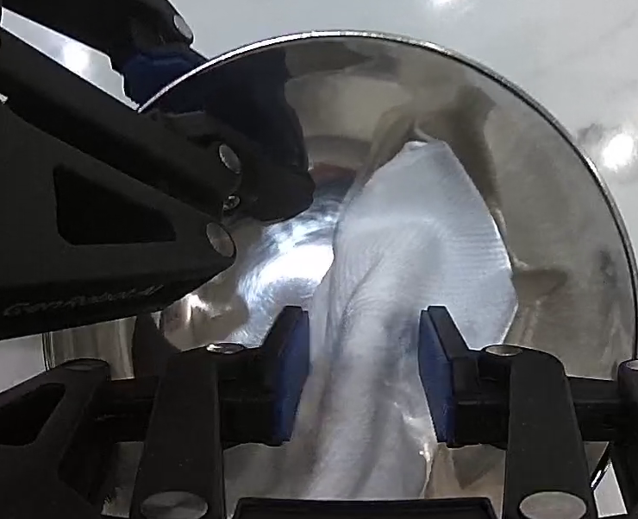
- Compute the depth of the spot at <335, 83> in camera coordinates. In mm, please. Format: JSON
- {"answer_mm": 141}
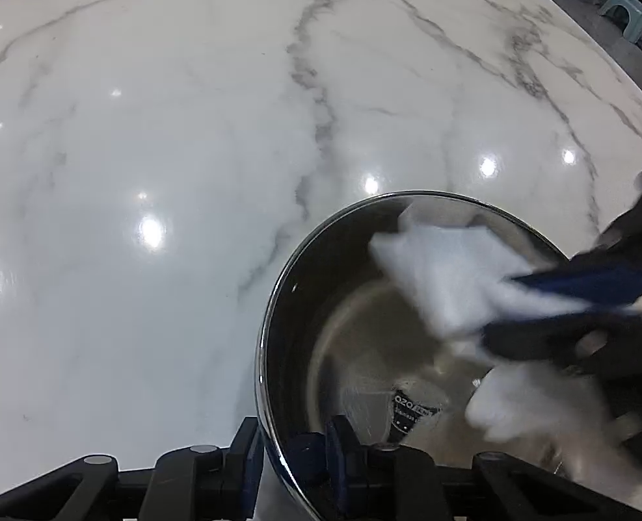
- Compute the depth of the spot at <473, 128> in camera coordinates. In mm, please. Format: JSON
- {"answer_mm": 303}
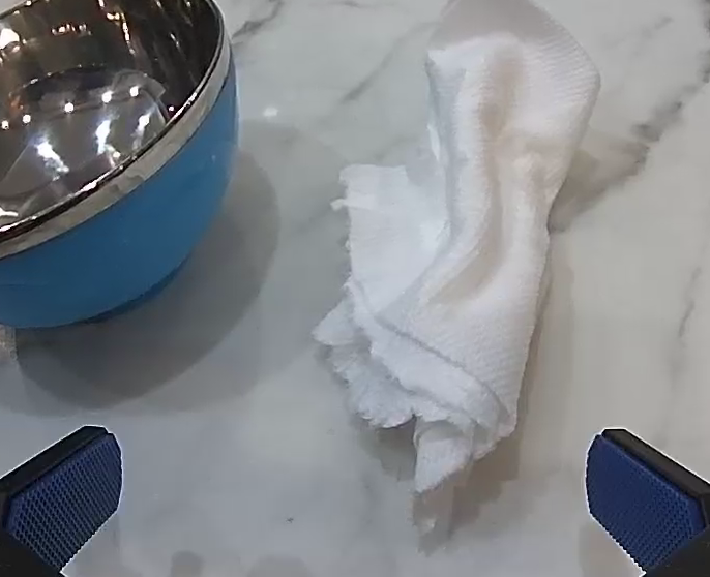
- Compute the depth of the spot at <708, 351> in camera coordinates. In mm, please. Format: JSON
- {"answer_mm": 200}
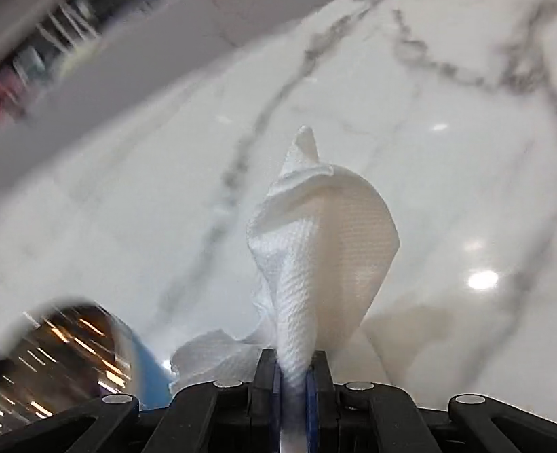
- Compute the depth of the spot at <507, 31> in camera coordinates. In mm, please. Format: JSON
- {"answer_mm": 275}
